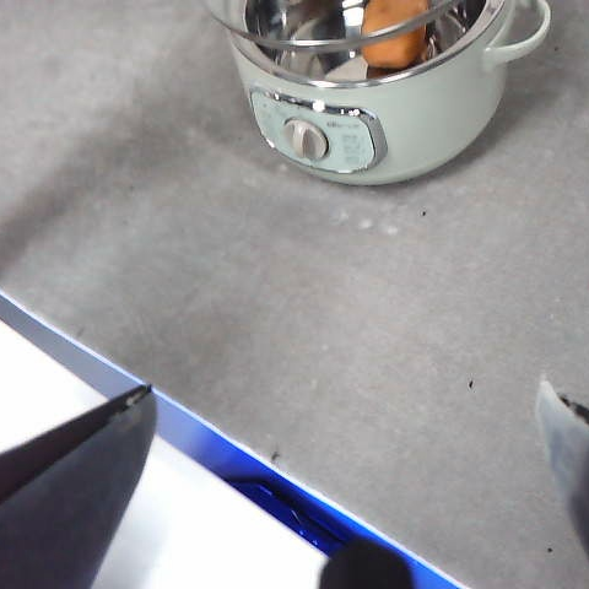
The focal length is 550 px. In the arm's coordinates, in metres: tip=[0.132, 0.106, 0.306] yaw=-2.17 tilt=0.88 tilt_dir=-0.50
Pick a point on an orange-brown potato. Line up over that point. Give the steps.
Orange-brown potato: pixel (395, 52)
Where the gripper would land: (402, 530)
Gap right in the image ≈ 0.008 m
Gap up in the image ≈ 0.376 m
Image right, in the arm's axes = (cos(yaw), sin(yaw)) = (cos(-2.17), sin(-2.17)) = (-0.564, -0.826)
Image up, in the arm's axes = (-sin(yaw), cos(yaw)) = (0.826, -0.564)
Move = gap right * image right + gap up * image up = 0.008 * (-0.564, -0.826) + 0.376 * (0.826, -0.564) = (0.306, -0.219) m
Target = tip + move = (0.132, 0.106) + (0.306, -0.219) = (0.438, -0.113) m
Distance to move = sqrt(0.306^2 + (-0.219)^2) = 0.376 m
Lined up to begin with (within 0.02 m)? 0.376 >= 0.02, so no
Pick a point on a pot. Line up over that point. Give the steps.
Pot: pixel (374, 123)
Where the gripper would land: (402, 530)
Gap right in the image ≈ -0.009 m
Gap up in the image ≈ 0.279 m
Image right, in the arm's axes = (cos(yaw), sin(yaw)) = (cos(-2.17), sin(-2.17)) = (-0.564, -0.826)
Image up, in the arm's axes = (-sin(yaw), cos(yaw)) = (0.826, -0.564)
Move = gap right * image right + gap up * image up = -0.009 * (-0.564, -0.826) + 0.279 * (0.826, -0.564) = (0.236, -0.150) m
Target = tip + move = (0.132, 0.106) + (0.236, -0.150) = (0.368, -0.044) m
Distance to move = sqrt(0.236^2 + (-0.150)^2) = 0.280 m
Lined up to begin with (within 0.02 m)? 0.280 >= 0.02, so no
